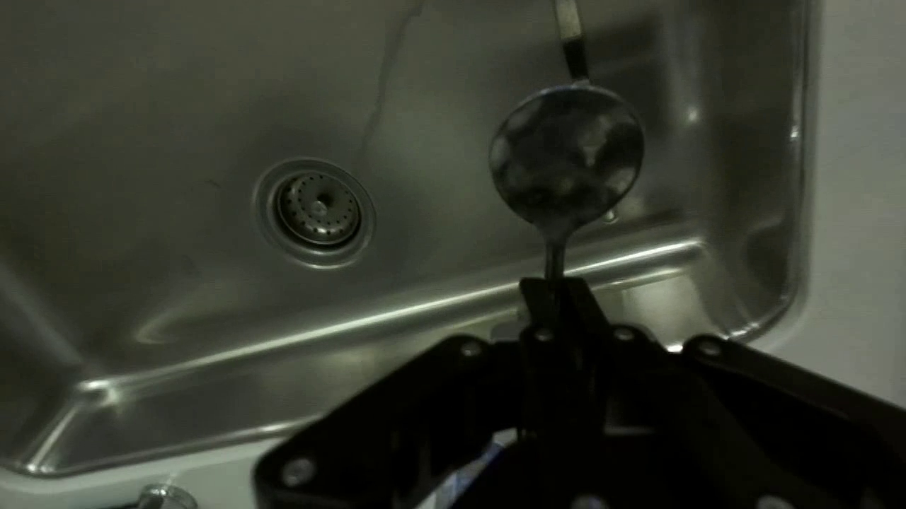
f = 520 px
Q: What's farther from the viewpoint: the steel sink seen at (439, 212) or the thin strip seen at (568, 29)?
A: steel sink
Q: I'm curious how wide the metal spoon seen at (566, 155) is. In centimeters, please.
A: 4.2
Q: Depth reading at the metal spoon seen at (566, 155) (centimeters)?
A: 15.6
